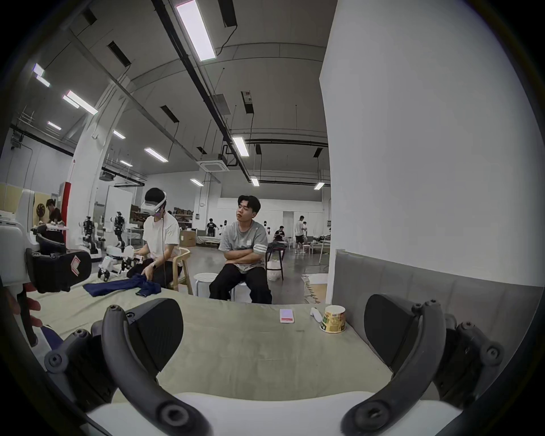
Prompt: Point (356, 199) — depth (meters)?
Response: 0.95

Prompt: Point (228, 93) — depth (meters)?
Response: 4.18

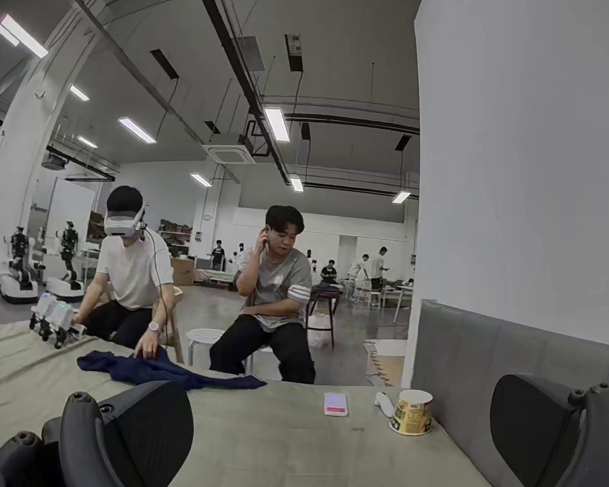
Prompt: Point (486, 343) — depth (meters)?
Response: 0.50

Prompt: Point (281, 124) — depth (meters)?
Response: 4.47

